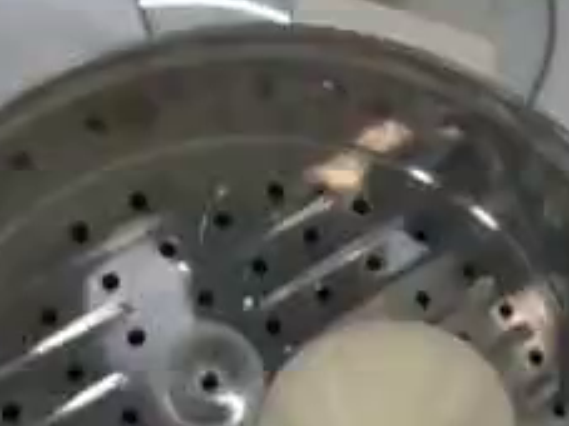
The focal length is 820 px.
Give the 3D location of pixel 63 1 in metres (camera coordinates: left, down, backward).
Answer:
(0.131, -0.125, -0.512)

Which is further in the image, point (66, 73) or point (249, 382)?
point (249, 382)

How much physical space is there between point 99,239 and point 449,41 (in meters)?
0.150

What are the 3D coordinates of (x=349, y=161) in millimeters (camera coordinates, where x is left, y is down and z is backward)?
(-27, -20, -333)

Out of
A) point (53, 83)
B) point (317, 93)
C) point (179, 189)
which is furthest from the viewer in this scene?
point (179, 189)

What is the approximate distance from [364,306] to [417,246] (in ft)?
0.115

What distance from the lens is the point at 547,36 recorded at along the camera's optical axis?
0.547 m

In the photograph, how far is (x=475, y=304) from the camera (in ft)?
1.074

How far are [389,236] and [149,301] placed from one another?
3.90 inches

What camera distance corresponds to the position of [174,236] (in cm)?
31.7

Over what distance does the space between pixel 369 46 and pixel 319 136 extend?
0.063 meters

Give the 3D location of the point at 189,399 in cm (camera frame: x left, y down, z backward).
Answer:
(3.4, 6.8, -29.6)

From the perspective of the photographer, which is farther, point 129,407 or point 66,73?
point 129,407

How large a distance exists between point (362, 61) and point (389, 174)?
2.78 inches

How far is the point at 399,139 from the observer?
0.317m

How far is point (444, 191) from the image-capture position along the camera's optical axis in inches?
13.06

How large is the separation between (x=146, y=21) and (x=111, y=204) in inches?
8.99

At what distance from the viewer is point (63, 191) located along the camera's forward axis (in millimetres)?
310

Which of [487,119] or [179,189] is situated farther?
[179,189]

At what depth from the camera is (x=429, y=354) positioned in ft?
0.640

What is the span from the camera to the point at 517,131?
0.896 feet

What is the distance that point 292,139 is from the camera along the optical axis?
0.331m

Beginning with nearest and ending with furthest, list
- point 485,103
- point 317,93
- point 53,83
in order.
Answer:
point 53,83, point 485,103, point 317,93
